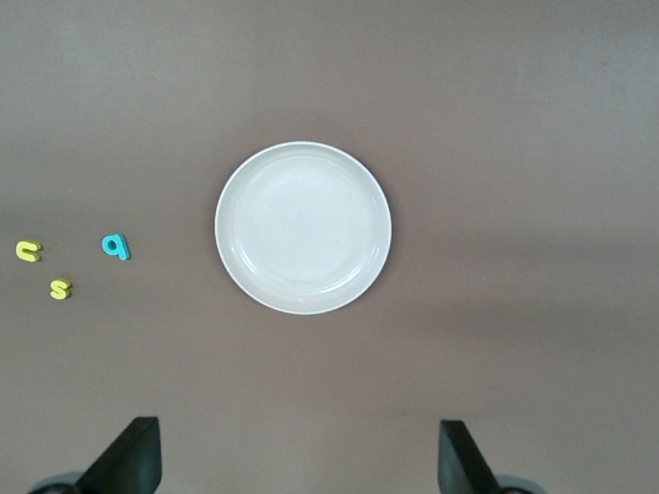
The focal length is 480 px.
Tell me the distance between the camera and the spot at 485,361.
about 23.2in
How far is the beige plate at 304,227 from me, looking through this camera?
about 21.8in
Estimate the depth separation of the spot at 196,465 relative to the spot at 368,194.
about 4.4in
